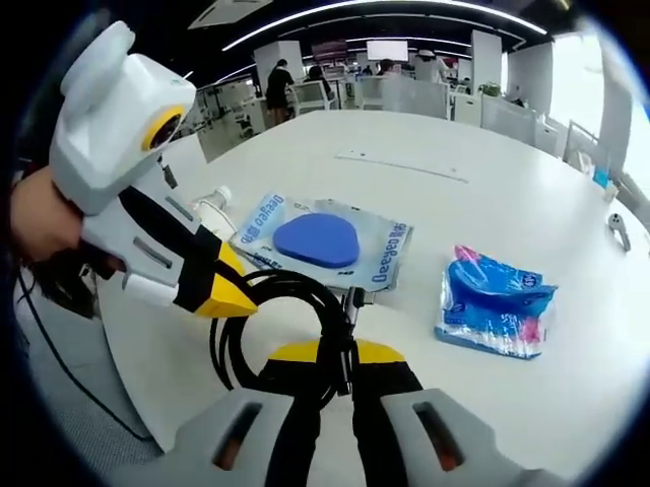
1. Between the spot at <287, 192> and the spot at <460, 249>, what's closest to the camera?
spot at <460, 249>
2. Between the spot at <367, 120> and the spot at <195, 145>, what's closest to the camera?
spot at <367, 120>
3. Between the spot at <346, 214> and the spot at <448, 361>, what's closest to the camera?
spot at <448, 361>
4. If I'm looking through this camera, how far away is the spot at <435, 152> (centimeters)? Digits only.
43.6
5. what is distance between the spot at <448, 361> and the spot at <195, 145>
In centimeters, please. Digits only.
221.1
